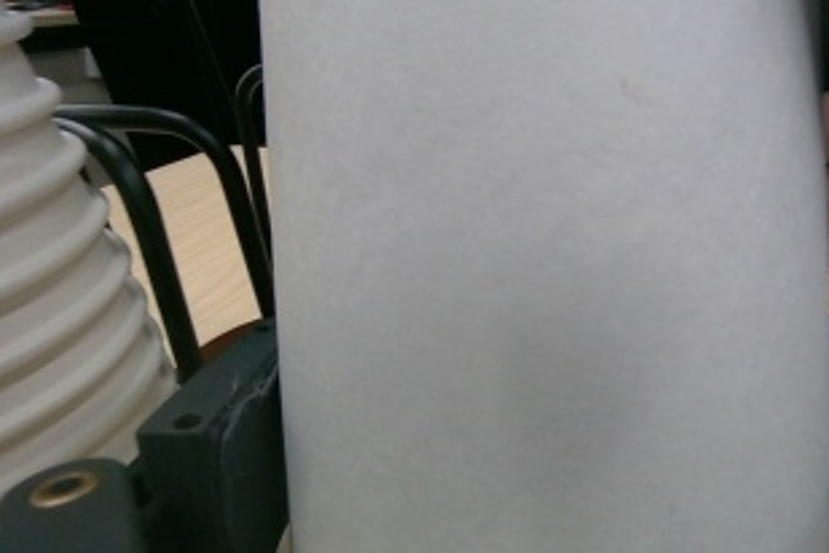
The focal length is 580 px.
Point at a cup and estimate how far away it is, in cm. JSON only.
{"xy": [540, 304], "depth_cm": 5.6}
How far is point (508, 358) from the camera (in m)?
0.057
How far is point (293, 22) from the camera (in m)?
0.061
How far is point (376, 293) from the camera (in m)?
0.060
